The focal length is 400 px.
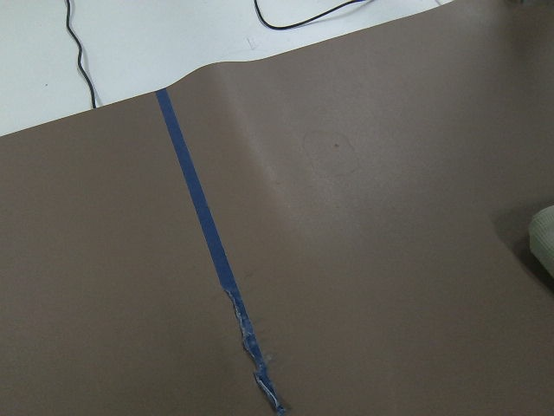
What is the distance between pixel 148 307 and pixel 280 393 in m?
0.10

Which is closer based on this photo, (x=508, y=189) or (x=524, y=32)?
(x=508, y=189)

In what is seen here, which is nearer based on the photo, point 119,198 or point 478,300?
point 478,300

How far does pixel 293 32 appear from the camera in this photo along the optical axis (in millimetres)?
547

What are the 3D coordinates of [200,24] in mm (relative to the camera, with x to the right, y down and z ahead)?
(-106, -256, 555)

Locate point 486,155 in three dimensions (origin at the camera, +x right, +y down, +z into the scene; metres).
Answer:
(0.171, -0.045, 0.328)

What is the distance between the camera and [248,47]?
53.5cm

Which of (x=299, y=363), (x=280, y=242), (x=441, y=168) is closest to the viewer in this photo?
(x=299, y=363)

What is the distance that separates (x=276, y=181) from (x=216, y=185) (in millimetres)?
47

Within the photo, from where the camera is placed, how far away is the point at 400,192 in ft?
1.03

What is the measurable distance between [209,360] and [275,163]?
0.16 metres

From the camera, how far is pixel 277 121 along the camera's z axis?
0.35m

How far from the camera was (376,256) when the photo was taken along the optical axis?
0.950 ft

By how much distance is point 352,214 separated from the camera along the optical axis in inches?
12.01

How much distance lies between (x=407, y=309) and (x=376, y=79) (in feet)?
0.69

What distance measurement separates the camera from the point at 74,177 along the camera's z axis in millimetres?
324

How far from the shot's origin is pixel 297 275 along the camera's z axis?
11.18 inches

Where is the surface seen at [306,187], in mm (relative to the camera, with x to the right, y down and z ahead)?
(23, -18, 316)

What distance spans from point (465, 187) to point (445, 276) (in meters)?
0.08

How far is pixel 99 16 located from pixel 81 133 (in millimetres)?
314

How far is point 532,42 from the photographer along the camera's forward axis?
38.7cm

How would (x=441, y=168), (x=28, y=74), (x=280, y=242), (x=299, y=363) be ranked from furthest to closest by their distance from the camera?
(x=28, y=74) > (x=441, y=168) > (x=280, y=242) > (x=299, y=363)
